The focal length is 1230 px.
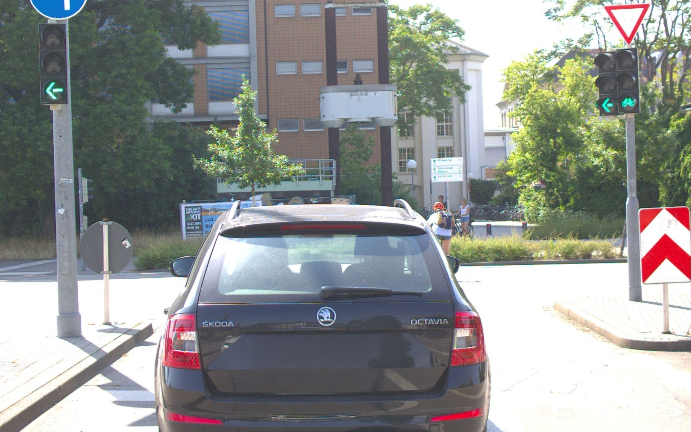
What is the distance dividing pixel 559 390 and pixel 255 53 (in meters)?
69.9

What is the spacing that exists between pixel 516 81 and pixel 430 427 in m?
73.7

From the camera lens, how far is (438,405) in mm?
5491

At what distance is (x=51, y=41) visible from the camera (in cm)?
4893

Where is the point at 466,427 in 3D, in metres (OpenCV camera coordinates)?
(0.55, 0.96, 5.54)

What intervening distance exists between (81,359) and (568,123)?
65964 millimetres

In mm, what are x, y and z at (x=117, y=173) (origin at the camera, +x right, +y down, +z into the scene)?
(-9381, -1566, 51360)

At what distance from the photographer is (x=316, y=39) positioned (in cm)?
7814

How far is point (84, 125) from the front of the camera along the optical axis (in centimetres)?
5036

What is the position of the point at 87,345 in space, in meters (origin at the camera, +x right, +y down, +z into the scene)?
(-2.47, 1.28, 11.91)

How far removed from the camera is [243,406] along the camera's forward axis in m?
5.63

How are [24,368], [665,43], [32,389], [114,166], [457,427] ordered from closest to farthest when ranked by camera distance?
[457,427], [32,389], [24,368], [114,166], [665,43]

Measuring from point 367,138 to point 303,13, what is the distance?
52.3 ft

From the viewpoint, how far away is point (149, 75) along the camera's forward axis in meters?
52.5

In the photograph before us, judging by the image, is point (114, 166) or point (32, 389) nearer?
point (32, 389)

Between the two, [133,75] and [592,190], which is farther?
[592,190]

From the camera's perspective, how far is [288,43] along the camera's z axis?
78.1 meters

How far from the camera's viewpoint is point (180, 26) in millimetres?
58246

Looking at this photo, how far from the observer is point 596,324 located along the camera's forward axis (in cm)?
1382

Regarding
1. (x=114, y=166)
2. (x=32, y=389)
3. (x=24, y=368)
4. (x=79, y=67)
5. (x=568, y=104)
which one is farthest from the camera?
(x=568, y=104)

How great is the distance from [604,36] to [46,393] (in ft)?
201

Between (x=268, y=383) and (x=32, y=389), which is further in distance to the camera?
(x=32, y=389)

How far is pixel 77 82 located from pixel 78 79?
6562mm
